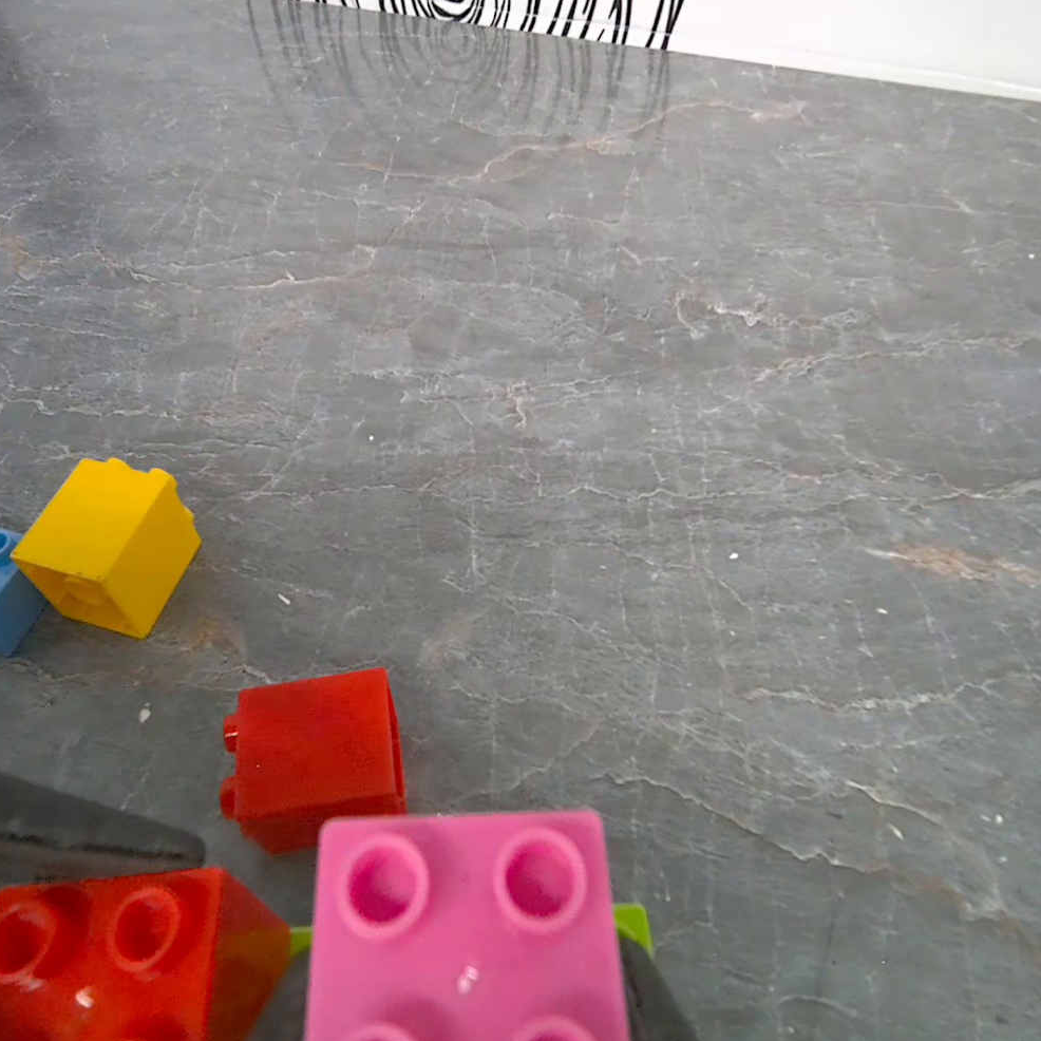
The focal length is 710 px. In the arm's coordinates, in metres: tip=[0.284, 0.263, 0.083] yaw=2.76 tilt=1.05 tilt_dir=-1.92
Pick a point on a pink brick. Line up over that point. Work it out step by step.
Pink brick: pixel (466, 1002)
Where the gripper would land: (468, 982)
Offset right in the image ≈ 0.001 m
Offset up in the image ≈ -0.005 m
Image right, in the arm's axes = (cos(yaw), sin(yaw)) = (cos(2.76), sin(2.76)) = (-0.928, 0.372)
Image up, in the arm's axes = (-sin(yaw), cos(yaw)) = (-0.372, -0.928)
Move = offset right · image right + offset up · image up = 0.001 · (-0.928, 0.372) + (-0.005) · (-0.372, -0.928) = (0.001, 0.005) m
Target = tip + move = (0.284, 0.263) + (0.001, 0.005) = (0.285, 0.268) m
Length of the move = √(0.001² + 0.005²) = 0.005 m
Lined up before the move (within 0.02 m)? 0.005 < 0.02, so yes
